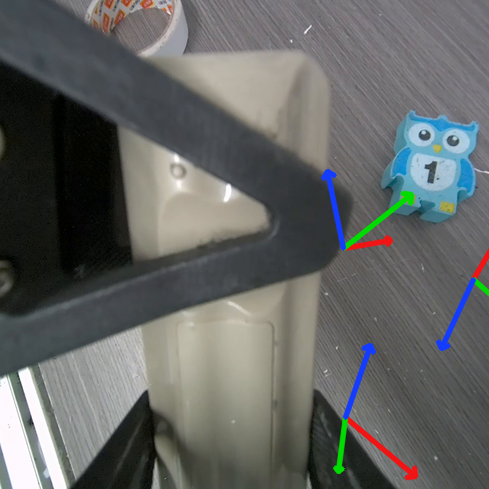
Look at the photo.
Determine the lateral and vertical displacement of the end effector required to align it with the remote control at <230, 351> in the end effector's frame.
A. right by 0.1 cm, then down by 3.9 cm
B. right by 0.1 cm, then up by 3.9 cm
B. right by 0.1 cm, then up by 3.9 cm

